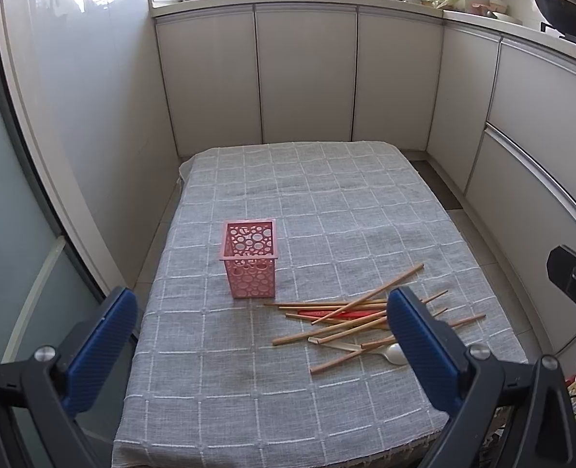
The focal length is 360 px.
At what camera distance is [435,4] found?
845 millimetres

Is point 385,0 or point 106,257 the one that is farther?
point 385,0

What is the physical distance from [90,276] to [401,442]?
0.48m

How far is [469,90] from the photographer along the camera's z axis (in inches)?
33.38

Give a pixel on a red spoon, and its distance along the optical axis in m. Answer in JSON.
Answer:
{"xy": [342, 315], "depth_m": 0.398}

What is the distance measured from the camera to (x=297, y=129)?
114.8 cm

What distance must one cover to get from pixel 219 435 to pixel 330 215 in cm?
42.9

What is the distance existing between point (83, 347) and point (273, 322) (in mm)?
354

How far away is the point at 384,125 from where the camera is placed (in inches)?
45.78

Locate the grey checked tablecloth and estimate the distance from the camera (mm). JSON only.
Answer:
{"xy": [313, 201], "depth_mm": 614}

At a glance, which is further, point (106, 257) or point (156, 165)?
point (156, 165)

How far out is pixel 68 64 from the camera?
39.8 cm

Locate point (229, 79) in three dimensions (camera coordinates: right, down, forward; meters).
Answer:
(-0.205, -0.560, 0.978)

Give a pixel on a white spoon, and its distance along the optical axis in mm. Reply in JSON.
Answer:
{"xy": [392, 354], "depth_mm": 350}

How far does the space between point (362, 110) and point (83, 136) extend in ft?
3.28

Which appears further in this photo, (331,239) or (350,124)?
(350,124)

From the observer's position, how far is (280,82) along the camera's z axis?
3.310 ft

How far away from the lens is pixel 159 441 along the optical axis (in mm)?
262

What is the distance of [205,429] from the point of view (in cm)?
28.4

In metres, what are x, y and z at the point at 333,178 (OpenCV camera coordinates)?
(0.105, -0.125, 0.678)

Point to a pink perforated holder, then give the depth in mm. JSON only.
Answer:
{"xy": [249, 258], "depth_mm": 355}
